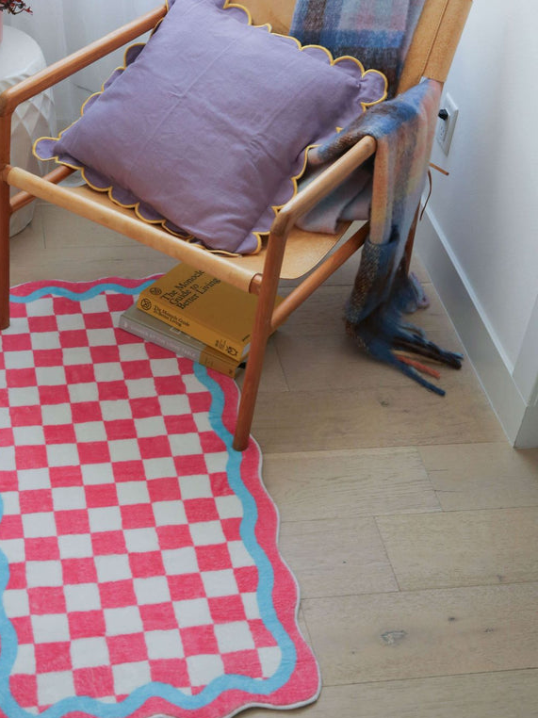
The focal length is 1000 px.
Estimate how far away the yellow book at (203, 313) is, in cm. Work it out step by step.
Edge pixels: (143, 290), (250, 343)
Physical size ≈ 23.7 cm
Size in pixels = √((250 − 143)² + (343 − 290)²) = 119 px
Depth = focal length × physical size / size in pixels = 1000 × 23.7 / 119 = 199.2 cm
